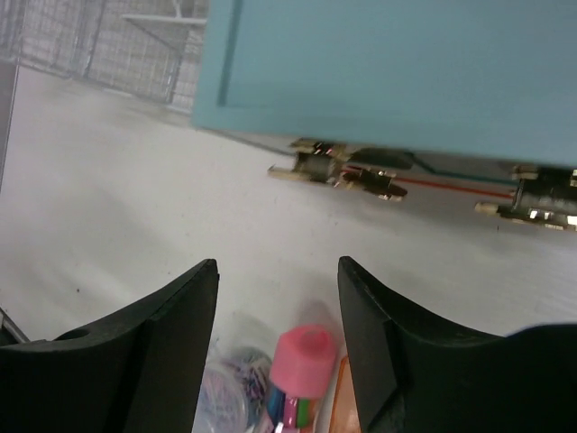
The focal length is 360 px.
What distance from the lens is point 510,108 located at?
0.081 meters

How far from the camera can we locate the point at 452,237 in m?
0.222

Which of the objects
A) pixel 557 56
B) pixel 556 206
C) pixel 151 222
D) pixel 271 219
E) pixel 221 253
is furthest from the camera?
pixel 151 222

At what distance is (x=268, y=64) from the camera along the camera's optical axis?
0.393ft

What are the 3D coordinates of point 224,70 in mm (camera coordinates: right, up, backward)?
(-24, 53, -128)

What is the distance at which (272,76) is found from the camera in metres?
0.118

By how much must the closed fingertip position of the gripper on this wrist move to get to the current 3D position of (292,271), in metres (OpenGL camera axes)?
(0.007, -0.023, -0.136)

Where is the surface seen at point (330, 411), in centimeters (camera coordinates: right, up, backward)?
(3.0, -14.4, -26.4)

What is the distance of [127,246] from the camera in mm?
407

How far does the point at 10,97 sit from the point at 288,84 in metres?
0.706

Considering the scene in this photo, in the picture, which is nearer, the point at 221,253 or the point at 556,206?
the point at 556,206

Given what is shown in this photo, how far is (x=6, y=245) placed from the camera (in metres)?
0.589

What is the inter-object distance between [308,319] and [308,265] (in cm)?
4.2

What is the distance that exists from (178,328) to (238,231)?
0.220m

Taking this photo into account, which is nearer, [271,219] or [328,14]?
[328,14]

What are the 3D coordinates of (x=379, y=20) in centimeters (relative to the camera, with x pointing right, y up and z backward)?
(2.5, 5.6, -9.9)

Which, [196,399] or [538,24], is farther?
[196,399]

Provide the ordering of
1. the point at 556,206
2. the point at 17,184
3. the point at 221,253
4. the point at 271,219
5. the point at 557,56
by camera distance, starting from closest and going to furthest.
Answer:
the point at 557,56 < the point at 556,206 < the point at 271,219 < the point at 221,253 < the point at 17,184

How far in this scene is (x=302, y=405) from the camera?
0.786ft

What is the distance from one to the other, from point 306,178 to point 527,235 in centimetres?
14.3

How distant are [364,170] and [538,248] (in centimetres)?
10.7

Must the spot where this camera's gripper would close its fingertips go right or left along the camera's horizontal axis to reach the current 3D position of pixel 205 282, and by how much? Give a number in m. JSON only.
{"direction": "left", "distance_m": 0.025}

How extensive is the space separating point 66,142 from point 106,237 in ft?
0.550

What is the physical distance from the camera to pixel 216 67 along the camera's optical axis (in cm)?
12.9

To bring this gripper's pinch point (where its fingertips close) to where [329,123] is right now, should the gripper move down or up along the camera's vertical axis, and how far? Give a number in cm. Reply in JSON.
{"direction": "up", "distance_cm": 4.8}

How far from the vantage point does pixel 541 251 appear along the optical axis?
0.645 ft

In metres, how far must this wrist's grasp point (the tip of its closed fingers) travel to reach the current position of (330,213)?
0.126
